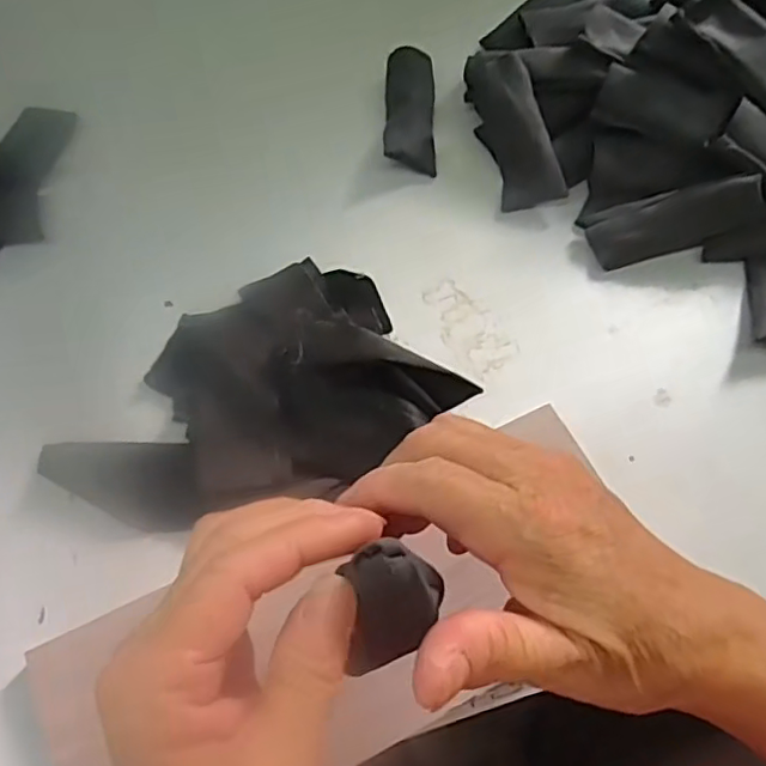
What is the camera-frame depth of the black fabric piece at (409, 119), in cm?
51.9
